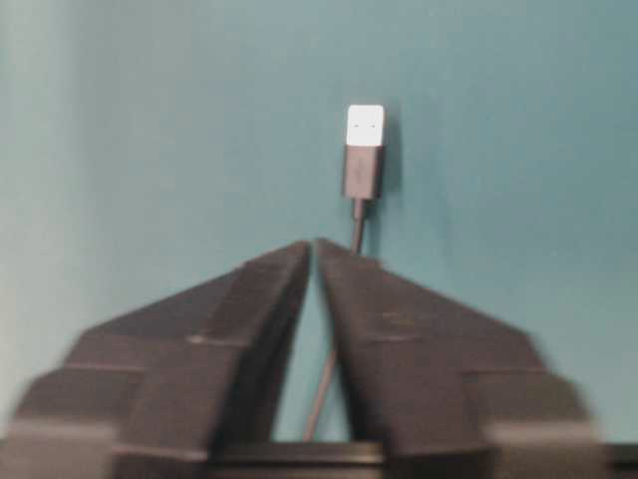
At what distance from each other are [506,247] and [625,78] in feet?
0.215

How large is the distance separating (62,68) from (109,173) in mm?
43

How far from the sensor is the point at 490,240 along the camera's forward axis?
0.712ft

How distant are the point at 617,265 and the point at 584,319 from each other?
0.067ft

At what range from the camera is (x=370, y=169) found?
0.214 metres

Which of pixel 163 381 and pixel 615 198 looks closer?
pixel 163 381

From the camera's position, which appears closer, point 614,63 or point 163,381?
point 163,381

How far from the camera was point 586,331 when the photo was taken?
212 mm

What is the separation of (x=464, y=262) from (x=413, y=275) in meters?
0.018

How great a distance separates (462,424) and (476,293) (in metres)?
0.153

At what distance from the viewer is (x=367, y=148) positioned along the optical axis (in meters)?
0.214

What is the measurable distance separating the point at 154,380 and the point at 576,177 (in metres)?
0.174

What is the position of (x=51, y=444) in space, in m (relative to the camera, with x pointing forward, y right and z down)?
(0.067, -0.027, 0.020)

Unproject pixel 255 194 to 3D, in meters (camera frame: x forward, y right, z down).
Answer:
(0.231, -0.021, -0.019)

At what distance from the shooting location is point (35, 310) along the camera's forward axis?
25.1 centimetres

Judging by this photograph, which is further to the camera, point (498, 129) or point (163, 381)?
point (498, 129)

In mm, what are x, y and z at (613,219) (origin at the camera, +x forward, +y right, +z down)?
(209, 96, -9)

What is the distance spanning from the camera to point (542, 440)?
0.068 meters

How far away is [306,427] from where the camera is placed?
234 millimetres

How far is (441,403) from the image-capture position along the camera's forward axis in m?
0.074

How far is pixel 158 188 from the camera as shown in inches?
9.34
